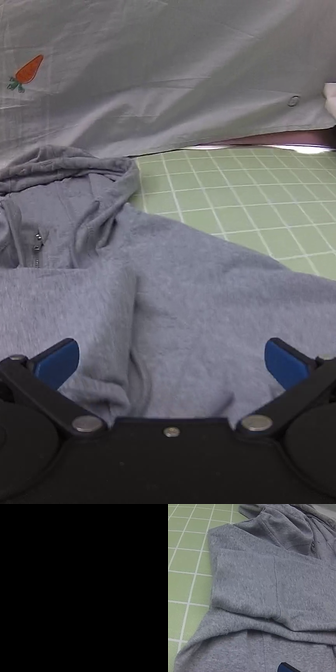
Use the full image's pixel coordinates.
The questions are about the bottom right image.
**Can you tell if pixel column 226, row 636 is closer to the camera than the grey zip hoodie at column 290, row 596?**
Yes.

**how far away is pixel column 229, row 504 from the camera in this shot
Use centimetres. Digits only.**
37.0

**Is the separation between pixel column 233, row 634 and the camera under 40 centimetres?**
Yes.

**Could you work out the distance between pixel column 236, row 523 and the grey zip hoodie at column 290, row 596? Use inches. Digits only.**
6.0

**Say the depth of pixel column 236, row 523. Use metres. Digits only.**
0.292

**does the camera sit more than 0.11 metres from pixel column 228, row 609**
Yes.

